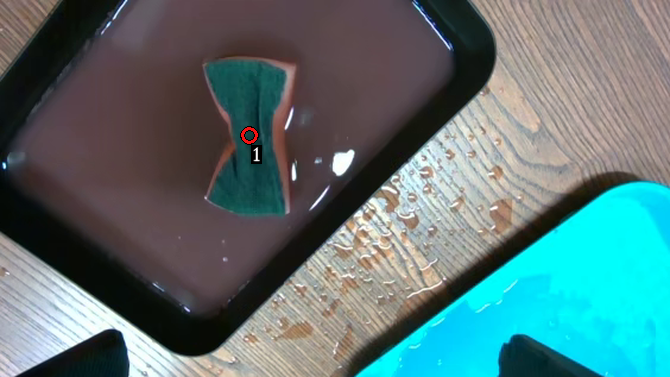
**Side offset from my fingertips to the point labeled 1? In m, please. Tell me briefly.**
Approximately 0.037 metres left.

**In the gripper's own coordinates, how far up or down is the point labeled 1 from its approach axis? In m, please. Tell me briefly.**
Target offset 0.015 metres up.

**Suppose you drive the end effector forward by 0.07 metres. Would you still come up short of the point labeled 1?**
Yes

